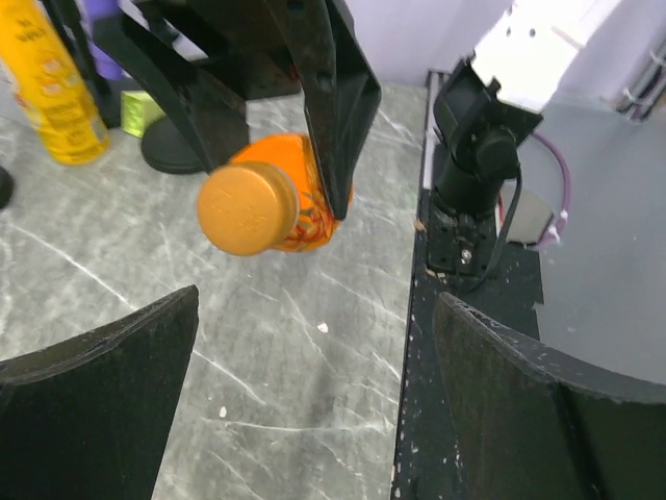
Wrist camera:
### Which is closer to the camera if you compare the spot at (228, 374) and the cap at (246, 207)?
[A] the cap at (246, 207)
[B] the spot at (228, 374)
[A] the cap at (246, 207)

